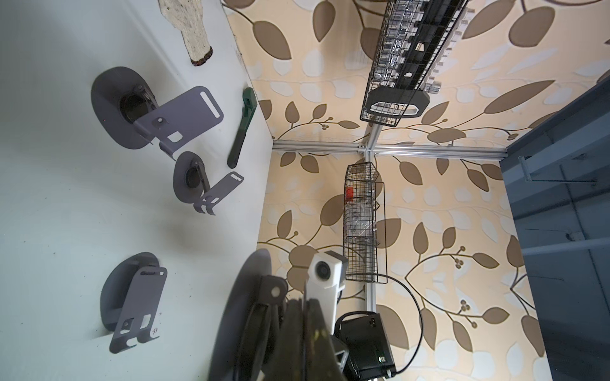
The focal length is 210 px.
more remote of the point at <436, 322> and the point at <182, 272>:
the point at <436, 322>
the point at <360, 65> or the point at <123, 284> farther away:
the point at <360, 65>
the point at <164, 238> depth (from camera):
32.2 cm
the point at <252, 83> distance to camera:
67.2 cm
